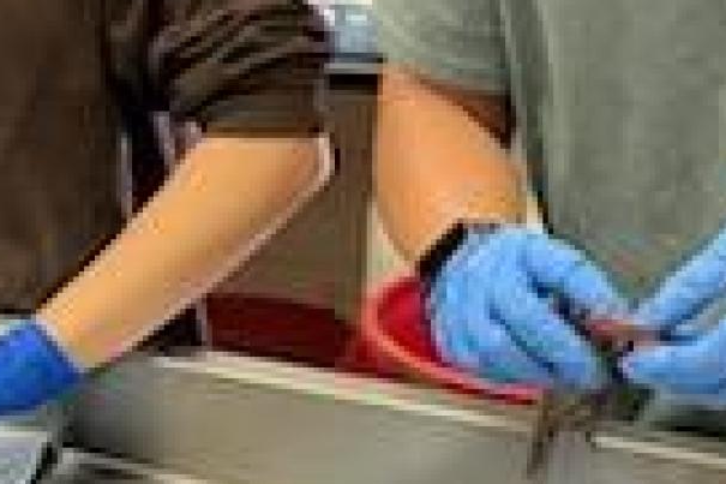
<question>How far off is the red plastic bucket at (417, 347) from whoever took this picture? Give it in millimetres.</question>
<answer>2931 mm</answer>
